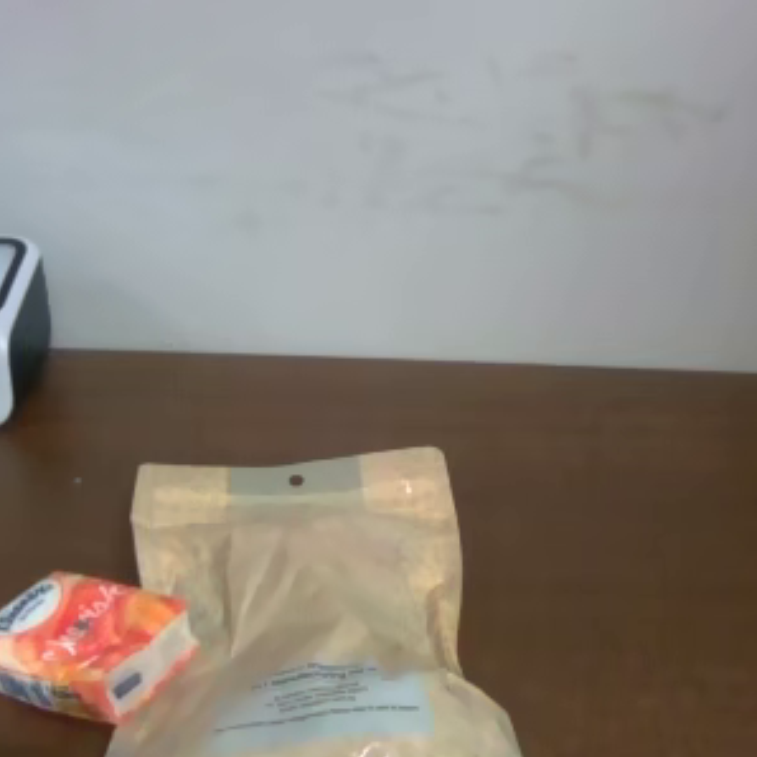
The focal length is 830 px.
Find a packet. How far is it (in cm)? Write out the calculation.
Position in the image: (85, 643)
Opposite edges: (61, 713), (95, 577)
Size in the image = √((95 - 61)² + (713 - 577)²) = 140 px
Actual size ≈ 5.1 cm
Depth = focal length · actual size / size in the image = 830 · 5.1 / 140 = 30.2 cm
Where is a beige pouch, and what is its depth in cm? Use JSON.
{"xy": [318, 753], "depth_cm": 26.4}
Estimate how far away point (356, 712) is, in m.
0.274
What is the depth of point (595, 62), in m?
0.539
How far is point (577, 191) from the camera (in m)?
0.581
